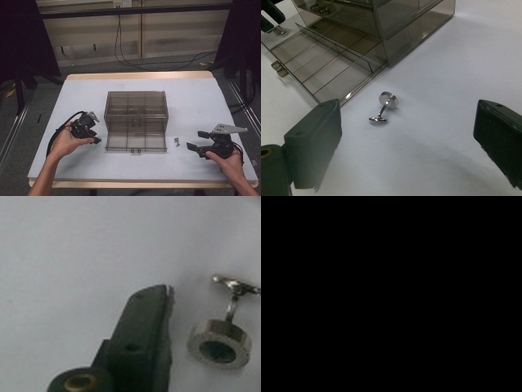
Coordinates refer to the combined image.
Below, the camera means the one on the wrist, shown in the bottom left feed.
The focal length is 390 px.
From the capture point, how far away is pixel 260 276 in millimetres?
119

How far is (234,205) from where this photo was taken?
4.75 inches

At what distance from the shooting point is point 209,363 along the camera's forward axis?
0.116 meters

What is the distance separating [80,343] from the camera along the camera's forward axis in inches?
4.83

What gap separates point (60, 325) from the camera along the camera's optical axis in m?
0.123

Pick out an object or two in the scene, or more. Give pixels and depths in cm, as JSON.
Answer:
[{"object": "silver cufflink", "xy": [223, 334], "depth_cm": 9.2}]

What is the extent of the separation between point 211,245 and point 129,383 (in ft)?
0.223

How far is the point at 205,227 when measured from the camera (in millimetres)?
121

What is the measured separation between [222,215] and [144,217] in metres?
0.024

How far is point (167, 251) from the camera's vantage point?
4.79 inches

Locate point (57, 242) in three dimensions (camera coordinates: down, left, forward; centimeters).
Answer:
(-1.6, 2.2, 12.5)

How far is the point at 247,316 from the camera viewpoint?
4.66 inches

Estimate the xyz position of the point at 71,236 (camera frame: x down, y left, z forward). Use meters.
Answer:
(-0.018, 0.018, 0.125)

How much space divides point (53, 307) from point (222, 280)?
5.2cm

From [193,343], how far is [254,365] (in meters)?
0.027
